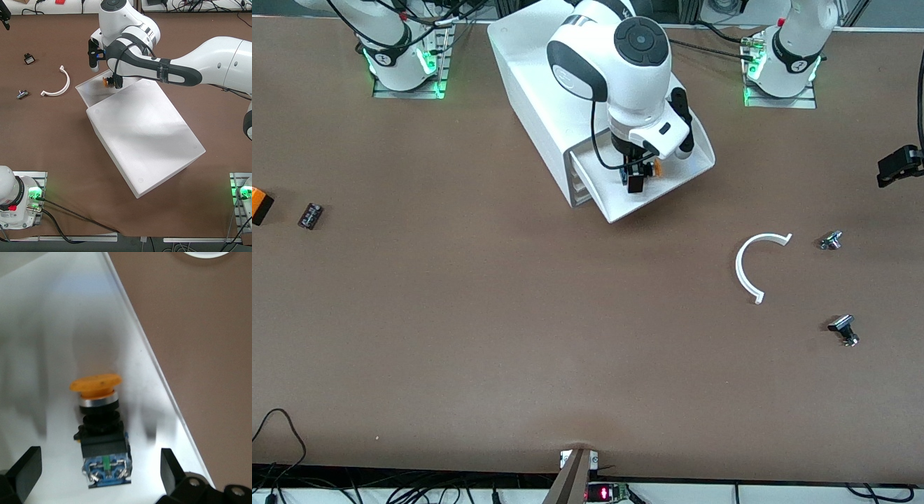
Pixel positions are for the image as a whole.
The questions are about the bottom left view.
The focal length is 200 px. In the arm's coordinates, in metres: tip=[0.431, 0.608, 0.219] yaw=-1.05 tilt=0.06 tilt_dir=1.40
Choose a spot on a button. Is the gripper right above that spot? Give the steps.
Button: at (99, 420)
Going straight down, the gripper lands at: (102, 452)
Offset right in the image ≈ -0.001 m
Offset up in the image ≈ 0.031 m
Image right, in the arm's axes = (cos(yaw), sin(yaw)) = (cos(-1.05), sin(-1.05)) = (0.498, -0.867)
Image up, in the arm's axes = (-sin(yaw), cos(yaw)) = (0.867, 0.498)
Move = offset right × image right + offset up × image up = -0.001 × (0.498, -0.867) + 0.031 × (0.867, 0.498) = (0.026, 0.016) m
Goal = tip + move = (0.431, 0.608) + (0.026, 0.016) = (0.457, 0.624) m
Distance to move = √(0.026² + 0.016²) = 0.031 m
Lined up (within 0.02 m)? 0.031 ≥ 0.02, so no
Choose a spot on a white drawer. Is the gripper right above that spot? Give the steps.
White drawer: at (10, 357)
Going straight down, the gripper lands at: (102, 452)
Offset right in the image ≈ -0.081 m
Offset up in the image ≈ 0.078 m
Image right, in the arm's axes = (cos(yaw), sin(yaw)) = (cos(-1.05), sin(-1.05)) = (0.498, -0.867)
Image up, in the arm's axes = (-sin(yaw), cos(yaw)) = (0.867, 0.498)
Move = offset right × image right + offset up × image up = -0.081 × (0.498, -0.867) + 0.078 × (0.867, 0.498) = (0.027, 0.109) m
Goal = tip + move = (0.431, 0.608) + (0.027, 0.109) = (0.458, 0.717) m
Distance to move = √(0.027² + 0.109²) = 0.112 m
Lined up (within 0.02 m)? 0.112 ≥ 0.02, so no
